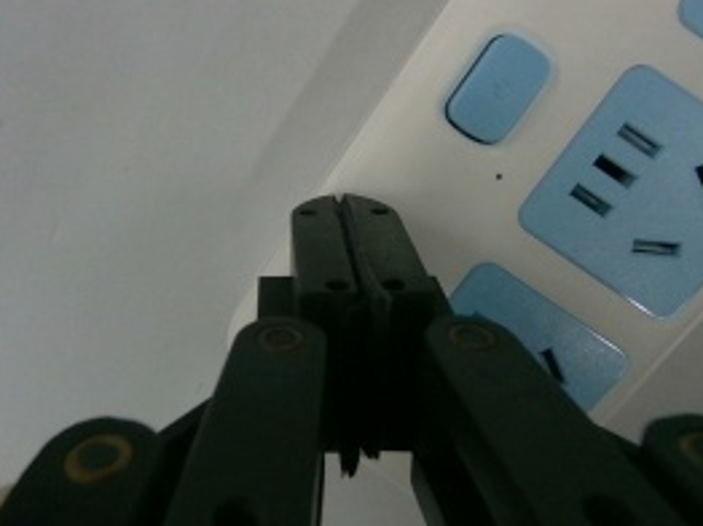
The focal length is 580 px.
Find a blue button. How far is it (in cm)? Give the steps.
Pixel: (495, 92)
Opposite edges: (467, 132), (529, 45)
Size in the image = √((529 - 467)² + (132 - 45)²) = 107 px
Physical size ≈ 1.8 cm
Distance = focal length × physical size / size in the image = 580 × 1.8 / 107 = 9.8 cm
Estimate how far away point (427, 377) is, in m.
0.071
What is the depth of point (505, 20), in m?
0.100
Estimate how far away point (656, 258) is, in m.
0.103
